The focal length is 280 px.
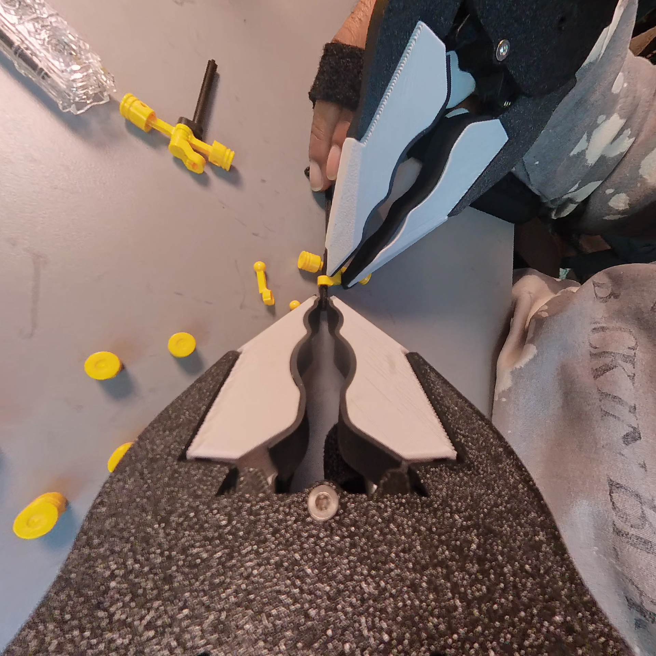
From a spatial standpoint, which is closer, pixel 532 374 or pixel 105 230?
pixel 105 230

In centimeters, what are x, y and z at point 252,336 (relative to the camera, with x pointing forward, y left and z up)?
(13.5, 3.7, -0.4)

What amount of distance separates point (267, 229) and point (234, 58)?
9.7 centimetres

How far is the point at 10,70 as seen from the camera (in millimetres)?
103

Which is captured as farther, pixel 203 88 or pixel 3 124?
pixel 203 88

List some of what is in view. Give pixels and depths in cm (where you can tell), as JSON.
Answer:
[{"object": "small yellow rod", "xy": [263, 284], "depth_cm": 13.7}, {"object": "tiny yellow stud", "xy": [294, 304]}, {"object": "grey table", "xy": [106, 230], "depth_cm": 11.2}, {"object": "thin black axle", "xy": [323, 294]}, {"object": "yellow piston", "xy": [309, 261], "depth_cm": 15.0}]

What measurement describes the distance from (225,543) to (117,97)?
172 mm

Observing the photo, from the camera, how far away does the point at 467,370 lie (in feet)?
0.713

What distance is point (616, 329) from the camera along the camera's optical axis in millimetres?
203

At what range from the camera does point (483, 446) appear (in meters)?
0.067

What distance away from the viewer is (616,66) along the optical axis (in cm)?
19.3

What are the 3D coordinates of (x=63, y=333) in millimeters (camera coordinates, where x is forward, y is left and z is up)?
(100, 96, -2)

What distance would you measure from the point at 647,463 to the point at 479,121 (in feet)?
0.676

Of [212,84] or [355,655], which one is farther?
[212,84]

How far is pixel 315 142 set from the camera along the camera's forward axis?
147 mm

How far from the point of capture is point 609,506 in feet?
0.511

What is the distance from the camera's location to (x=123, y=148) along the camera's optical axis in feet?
0.389

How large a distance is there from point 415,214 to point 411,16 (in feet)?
0.221
